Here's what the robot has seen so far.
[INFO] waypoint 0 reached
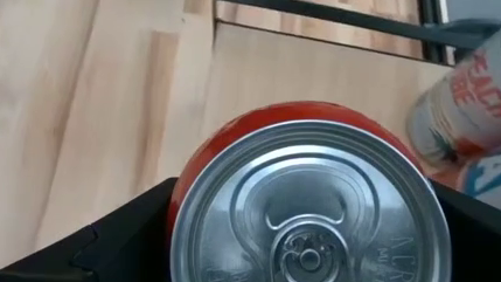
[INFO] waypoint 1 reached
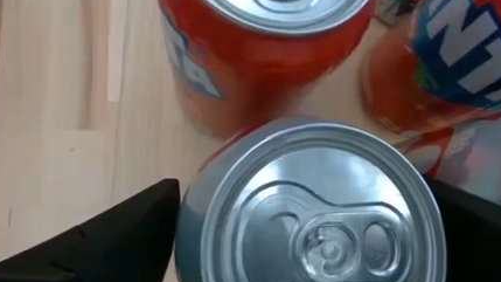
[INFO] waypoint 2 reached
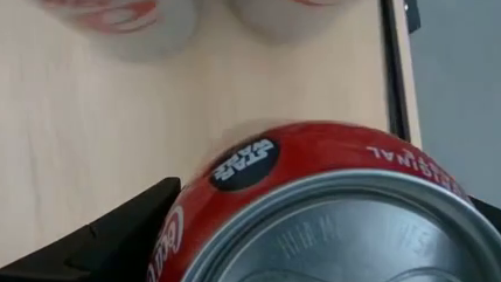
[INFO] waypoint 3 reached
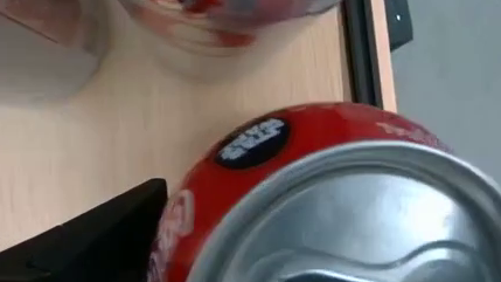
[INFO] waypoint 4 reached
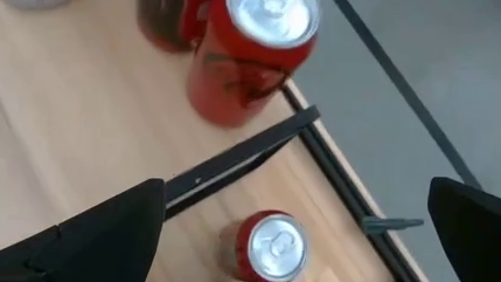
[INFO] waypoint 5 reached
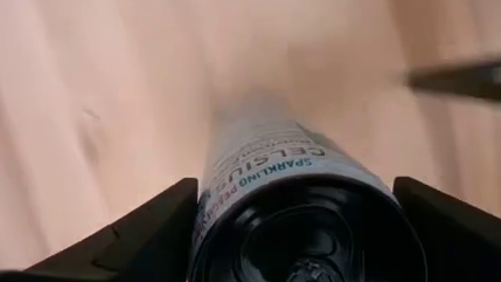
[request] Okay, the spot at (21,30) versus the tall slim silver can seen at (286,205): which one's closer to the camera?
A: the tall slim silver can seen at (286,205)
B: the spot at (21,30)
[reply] A
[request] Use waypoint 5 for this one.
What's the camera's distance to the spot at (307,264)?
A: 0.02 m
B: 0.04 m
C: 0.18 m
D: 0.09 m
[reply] D
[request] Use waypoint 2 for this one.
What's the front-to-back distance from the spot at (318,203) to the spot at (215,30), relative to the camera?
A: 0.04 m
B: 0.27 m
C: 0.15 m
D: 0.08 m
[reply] C
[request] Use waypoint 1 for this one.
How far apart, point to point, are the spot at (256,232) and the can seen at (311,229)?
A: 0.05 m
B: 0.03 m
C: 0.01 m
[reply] C
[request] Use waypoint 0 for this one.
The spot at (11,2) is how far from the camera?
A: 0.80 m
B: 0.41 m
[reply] B
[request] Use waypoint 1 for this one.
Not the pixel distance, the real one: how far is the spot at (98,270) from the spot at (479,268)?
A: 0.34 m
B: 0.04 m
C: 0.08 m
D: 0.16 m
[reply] C
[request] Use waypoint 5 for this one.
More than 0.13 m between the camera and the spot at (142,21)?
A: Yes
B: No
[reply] A
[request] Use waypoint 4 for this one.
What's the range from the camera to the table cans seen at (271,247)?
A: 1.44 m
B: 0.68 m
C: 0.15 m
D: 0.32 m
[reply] D
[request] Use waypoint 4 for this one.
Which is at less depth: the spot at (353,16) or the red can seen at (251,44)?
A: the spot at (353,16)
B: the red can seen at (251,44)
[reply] B
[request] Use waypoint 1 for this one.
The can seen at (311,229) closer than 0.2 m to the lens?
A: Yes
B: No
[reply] A
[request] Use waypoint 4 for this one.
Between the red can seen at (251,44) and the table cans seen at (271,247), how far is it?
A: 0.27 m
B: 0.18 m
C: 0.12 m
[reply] B
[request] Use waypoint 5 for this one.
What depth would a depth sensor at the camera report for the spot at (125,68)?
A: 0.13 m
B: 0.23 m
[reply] B
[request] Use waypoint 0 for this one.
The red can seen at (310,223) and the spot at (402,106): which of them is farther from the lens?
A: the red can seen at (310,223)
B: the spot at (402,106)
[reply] B
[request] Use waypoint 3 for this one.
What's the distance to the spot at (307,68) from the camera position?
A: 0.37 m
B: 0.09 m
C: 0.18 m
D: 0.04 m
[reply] C
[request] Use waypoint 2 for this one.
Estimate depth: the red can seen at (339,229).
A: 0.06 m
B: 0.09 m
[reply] A
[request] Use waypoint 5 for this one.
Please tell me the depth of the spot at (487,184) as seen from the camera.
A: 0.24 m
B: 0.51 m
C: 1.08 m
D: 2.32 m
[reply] A
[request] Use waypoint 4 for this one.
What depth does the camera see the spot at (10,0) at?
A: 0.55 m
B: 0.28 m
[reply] B
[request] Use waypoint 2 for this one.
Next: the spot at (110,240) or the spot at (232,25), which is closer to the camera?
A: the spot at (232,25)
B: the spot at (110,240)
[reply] B
